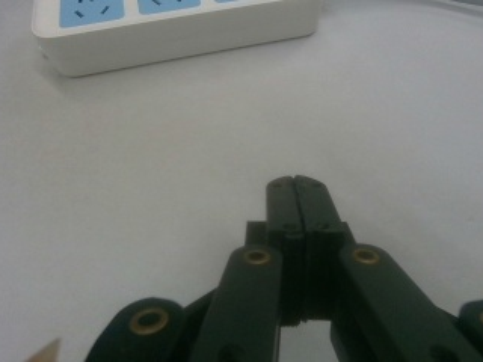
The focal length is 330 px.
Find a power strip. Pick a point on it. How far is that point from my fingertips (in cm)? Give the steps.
Where the fingertips would meet: at (289, 199), depth: about 11.2 cm
Power strip: at (171, 29), depth: about 18.5 cm
Forward = object depth - fingertip depth = 18.5 - 11.2 = 7.3 cm
Right of the fingertips: about -6.1 cm
Down from the fingertips: about -9.2 cm
Total distance = sqrt(forward^2 + right^2 + down^2) = sqrt(7.3^2 + (-6.1)^2 + (-9.2)^2) = 13.2 cm
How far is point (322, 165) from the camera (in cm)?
16.7
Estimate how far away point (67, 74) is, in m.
0.19
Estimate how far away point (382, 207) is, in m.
0.15
